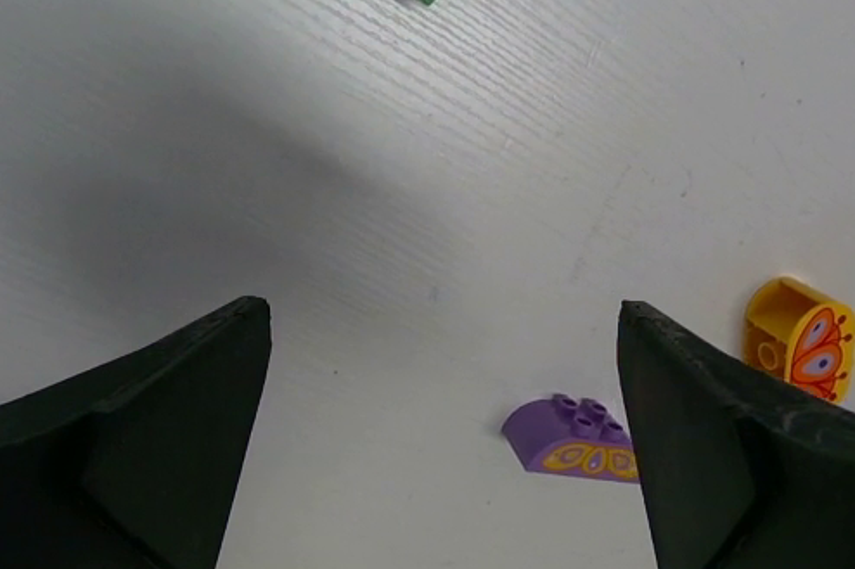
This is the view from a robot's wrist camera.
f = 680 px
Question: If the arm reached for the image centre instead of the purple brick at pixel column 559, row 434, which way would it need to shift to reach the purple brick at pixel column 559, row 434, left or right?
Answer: right

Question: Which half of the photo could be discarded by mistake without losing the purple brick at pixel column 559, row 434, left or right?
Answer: left

